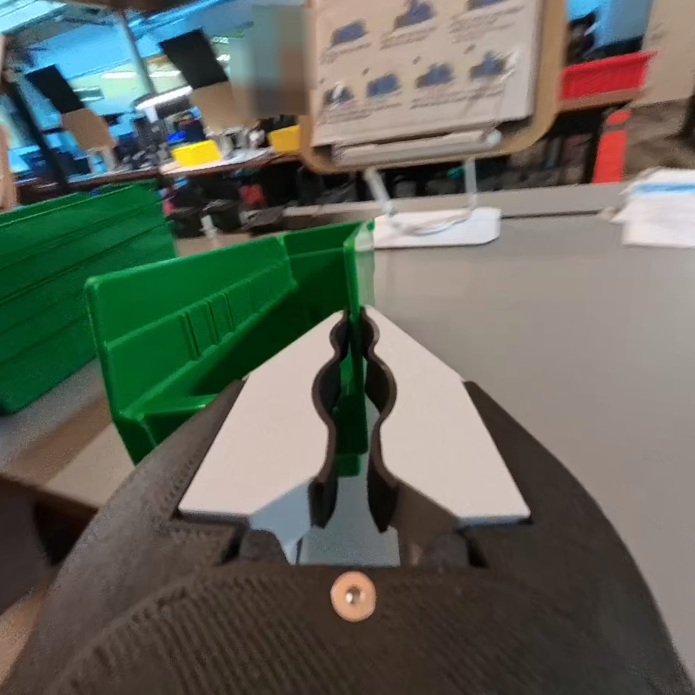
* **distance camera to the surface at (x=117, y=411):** 6 inches
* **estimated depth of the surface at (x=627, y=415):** 10 inches
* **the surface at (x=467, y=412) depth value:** 3 inches
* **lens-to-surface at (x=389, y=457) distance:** 3 inches
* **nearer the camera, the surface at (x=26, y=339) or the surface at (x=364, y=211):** the surface at (x=26, y=339)
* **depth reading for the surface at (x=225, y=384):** 8 inches
